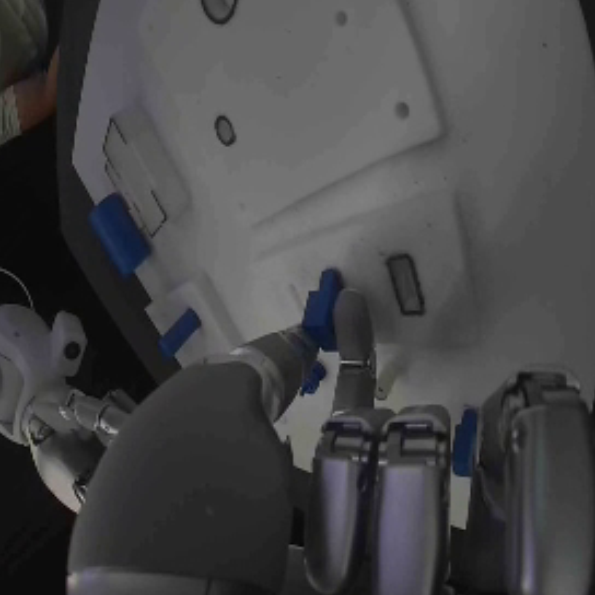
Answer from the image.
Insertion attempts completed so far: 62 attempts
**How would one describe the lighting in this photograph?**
Dim and subdued

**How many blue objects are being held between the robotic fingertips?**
One

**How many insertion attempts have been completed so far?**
62 attempts

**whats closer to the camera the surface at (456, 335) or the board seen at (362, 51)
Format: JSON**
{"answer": "board seen at (362, 51)"}

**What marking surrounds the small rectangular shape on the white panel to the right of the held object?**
A dark outline runs around the edge of the rectangle.

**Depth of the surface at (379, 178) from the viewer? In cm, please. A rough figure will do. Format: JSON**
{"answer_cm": 11}

